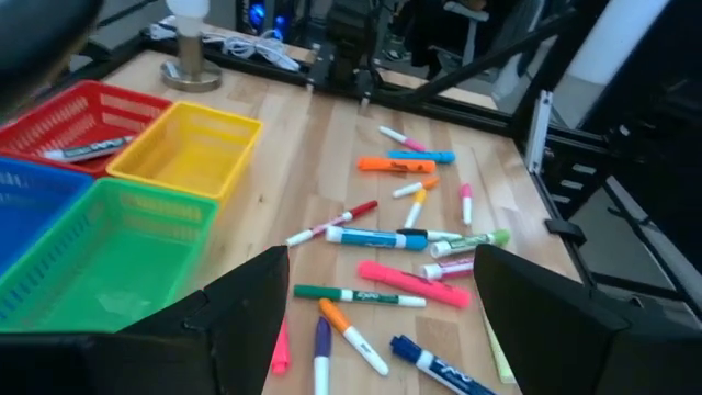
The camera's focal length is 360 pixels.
> what is distance of the point at (58,241) to the camera
A. 285 millimeters
B. 598 millimeters
C. 196 millimeters
D. 413 millimeters
A
> Tell me the distance between the point at (182,168) and the point at (406,203).
A. 874 millimeters
B. 293 millimeters
C. 422 millimeters
D. 607 millimeters
B
> What's the camera depth reading for the point at (23,291)?
A. 128 millimeters
B. 258 millimeters
C. 90 millimeters
D. 182 millimeters
B
> Tell me which of the point at (551,323) and the point at (406,203) sits nearer to the lens.
A. the point at (551,323)
B. the point at (406,203)
A
